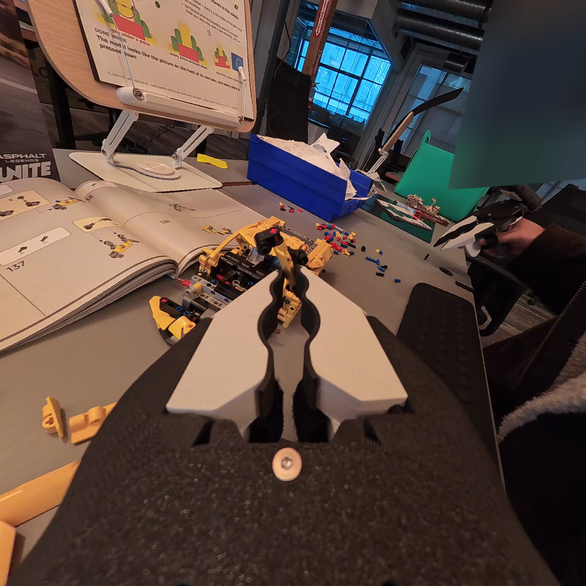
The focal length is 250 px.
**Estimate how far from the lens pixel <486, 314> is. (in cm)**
66 cm

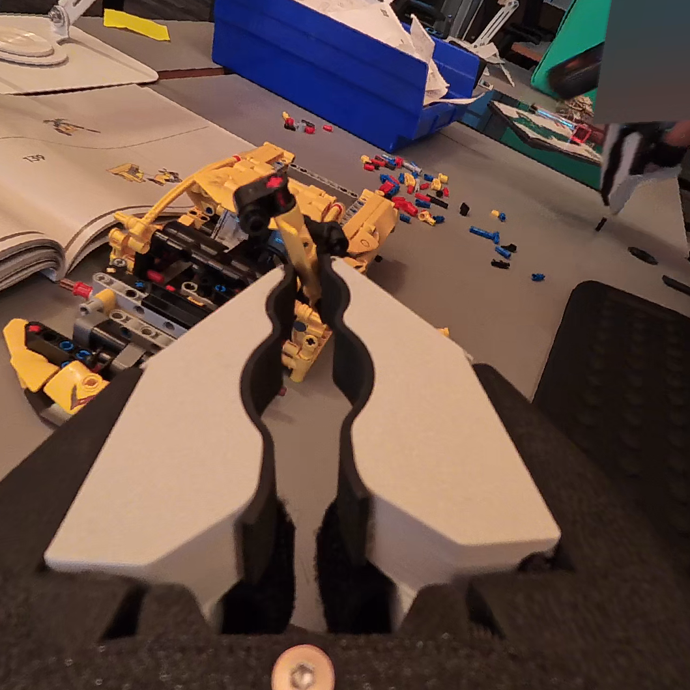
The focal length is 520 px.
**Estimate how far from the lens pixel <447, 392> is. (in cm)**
9 cm

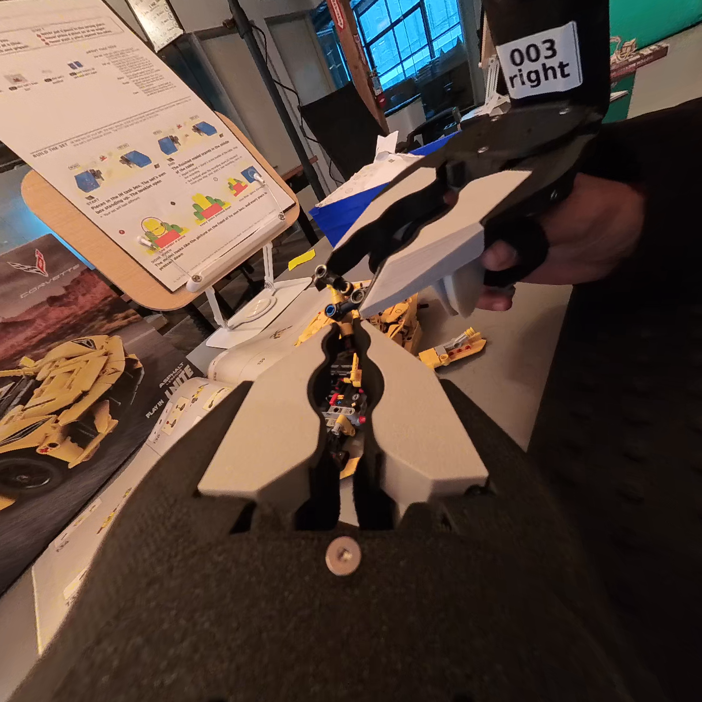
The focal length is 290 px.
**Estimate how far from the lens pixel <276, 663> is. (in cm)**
4 cm

